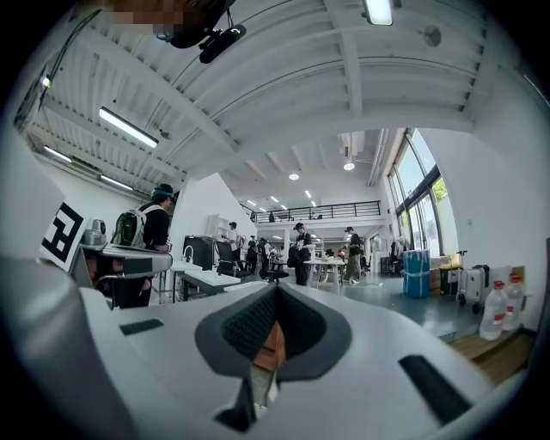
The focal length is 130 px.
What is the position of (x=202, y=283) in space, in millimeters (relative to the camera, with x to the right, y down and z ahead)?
(-824, 697, 1239)

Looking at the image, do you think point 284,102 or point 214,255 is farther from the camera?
point 214,255

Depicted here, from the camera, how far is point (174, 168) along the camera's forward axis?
107.38 inches

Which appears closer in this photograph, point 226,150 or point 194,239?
point 226,150

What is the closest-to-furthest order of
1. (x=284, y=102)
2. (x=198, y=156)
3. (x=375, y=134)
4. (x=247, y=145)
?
(x=284, y=102)
(x=247, y=145)
(x=198, y=156)
(x=375, y=134)

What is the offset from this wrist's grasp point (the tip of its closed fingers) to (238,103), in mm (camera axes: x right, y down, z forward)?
(-508, -1614, 1247)

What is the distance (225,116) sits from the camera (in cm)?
154.8

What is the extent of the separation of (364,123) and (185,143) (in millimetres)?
2971

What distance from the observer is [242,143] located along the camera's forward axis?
2.045 metres

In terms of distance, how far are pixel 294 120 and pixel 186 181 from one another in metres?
2.876

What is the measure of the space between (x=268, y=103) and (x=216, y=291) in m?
2.357

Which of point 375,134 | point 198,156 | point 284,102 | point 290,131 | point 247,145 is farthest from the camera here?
point 375,134

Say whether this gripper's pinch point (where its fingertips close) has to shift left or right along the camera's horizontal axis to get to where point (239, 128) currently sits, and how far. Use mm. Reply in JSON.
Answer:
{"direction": "left", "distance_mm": 593}

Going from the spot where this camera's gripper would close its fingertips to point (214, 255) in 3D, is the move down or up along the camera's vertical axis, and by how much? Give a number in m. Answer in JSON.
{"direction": "down", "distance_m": 0.758}

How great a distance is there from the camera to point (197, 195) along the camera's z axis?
317.2 centimetres

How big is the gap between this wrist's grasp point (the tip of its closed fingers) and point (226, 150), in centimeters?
265.5

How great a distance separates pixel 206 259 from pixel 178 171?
241.1 centimetres

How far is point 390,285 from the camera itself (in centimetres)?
266.4

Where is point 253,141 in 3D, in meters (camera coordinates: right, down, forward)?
(-0.380, -1.301, 1.935)

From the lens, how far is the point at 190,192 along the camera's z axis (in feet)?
9.243

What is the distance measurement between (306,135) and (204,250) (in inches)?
109.41

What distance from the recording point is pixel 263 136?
1.858 meters

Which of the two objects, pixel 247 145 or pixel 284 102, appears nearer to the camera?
pixel 284 102

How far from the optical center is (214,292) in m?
1.164

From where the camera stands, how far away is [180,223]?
8.581 ft

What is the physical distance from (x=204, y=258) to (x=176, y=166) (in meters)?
2.381

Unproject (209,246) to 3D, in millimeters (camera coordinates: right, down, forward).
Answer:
(-1473, 567, 2612)
